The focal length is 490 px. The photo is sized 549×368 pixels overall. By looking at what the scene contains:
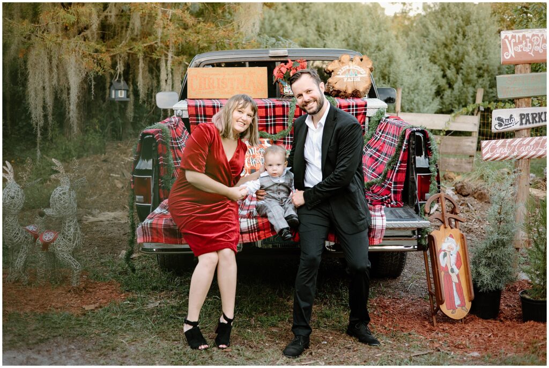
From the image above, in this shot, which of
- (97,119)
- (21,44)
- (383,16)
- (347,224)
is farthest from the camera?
(383,16)

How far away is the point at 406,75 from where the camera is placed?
10422 mm

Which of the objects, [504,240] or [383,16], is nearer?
[504,240]

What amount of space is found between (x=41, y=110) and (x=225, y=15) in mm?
3263

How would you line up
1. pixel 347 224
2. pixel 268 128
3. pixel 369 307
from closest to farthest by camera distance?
pixel 347 224
pixel 369 307
pixel 268 128

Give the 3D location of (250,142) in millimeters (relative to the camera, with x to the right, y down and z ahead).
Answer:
(-169, -288, 3375)

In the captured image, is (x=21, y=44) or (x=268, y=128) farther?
(x=21, y=44)

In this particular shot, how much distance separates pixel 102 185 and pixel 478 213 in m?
5.64

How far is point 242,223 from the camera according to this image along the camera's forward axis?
3346 mm

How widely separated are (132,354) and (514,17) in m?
6.56

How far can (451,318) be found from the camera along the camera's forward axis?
3.57 metres

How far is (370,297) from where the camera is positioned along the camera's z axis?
404cm

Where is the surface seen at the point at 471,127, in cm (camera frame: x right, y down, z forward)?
(371, -106, 918)

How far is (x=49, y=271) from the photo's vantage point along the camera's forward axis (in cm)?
414

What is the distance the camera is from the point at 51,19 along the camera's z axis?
22.2ft

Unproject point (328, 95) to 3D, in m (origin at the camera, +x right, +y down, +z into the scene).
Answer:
(0.54, -0.88, 4.88)

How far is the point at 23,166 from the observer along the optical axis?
25.9ft

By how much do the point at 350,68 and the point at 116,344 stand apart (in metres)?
3.22

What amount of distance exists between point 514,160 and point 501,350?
1.87 metres

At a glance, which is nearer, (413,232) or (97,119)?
(413,232)

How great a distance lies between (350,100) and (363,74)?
34 centimetres

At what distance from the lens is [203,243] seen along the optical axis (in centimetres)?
309

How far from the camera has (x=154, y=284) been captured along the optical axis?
13.8 ft
